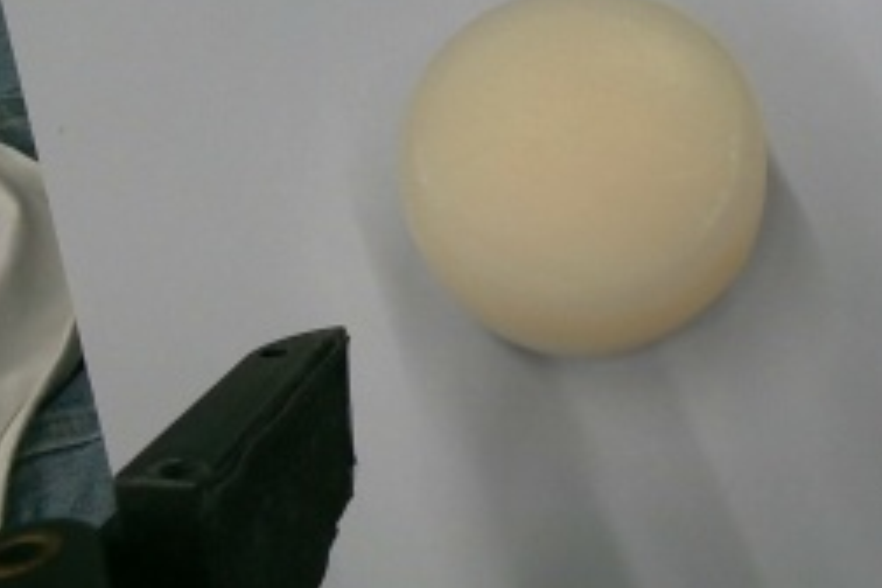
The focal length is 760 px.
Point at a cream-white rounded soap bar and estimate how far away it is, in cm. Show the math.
Location: (586, 131)
Opposite edges: (404, 171), (764, 171)
Size in the image = 764 - 404 = 360 px
Actual size ≈ 6.2 cm
Depth = focal length · actual size / size in the image = 760 · 6.2 / 360 = 13.1 cm
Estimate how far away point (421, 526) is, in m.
0.15
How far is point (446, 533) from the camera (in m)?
0.15
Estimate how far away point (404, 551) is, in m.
0.15
